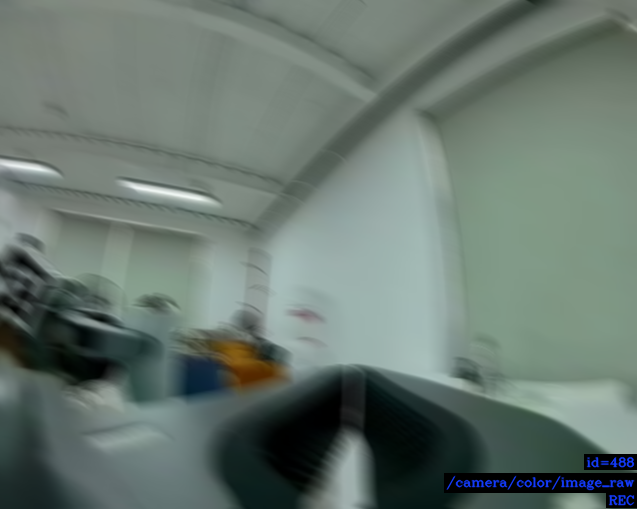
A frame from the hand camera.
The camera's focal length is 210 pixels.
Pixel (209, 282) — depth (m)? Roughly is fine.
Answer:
4.3 m
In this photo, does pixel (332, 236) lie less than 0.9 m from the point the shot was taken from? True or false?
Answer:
false
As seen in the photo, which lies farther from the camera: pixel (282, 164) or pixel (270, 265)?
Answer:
pixel (270, 265)
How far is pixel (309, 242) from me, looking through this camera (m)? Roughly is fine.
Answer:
2.5 m
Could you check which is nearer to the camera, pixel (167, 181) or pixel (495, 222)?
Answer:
pixel (495, 222)
